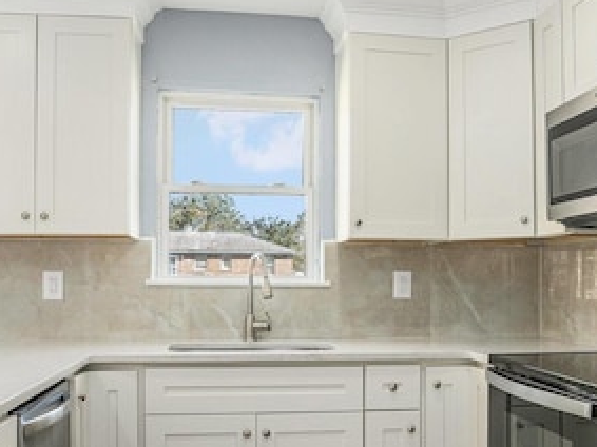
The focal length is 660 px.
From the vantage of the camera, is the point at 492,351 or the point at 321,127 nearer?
the point at 492,351

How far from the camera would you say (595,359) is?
218cm

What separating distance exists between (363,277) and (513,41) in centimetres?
121

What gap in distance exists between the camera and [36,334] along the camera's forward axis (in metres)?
2.99

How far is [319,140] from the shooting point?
3237 millimetres

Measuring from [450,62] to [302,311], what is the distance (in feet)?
4.22

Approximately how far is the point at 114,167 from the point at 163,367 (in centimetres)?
88

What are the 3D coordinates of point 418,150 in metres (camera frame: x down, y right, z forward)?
(-0.31, 0.53, 2.91)

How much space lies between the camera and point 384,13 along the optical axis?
9.69 ft

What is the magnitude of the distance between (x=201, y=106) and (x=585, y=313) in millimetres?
1989

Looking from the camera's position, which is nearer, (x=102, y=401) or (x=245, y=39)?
(x=102, y=401)

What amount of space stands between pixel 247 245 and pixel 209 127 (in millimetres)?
593

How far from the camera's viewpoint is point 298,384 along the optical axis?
8.06ft

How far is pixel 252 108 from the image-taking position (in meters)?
3.28

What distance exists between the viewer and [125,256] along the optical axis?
3054 millimetres

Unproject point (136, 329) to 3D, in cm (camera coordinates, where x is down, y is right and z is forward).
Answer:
(49, -74, 301)

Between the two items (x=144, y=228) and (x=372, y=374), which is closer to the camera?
(x=372, y=374)

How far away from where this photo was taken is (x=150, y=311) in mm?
3026

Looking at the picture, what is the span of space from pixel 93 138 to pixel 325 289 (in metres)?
1.21

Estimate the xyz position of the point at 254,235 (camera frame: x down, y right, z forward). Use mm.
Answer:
(67, -209, 3217)

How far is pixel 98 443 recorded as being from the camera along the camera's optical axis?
92.8 inches
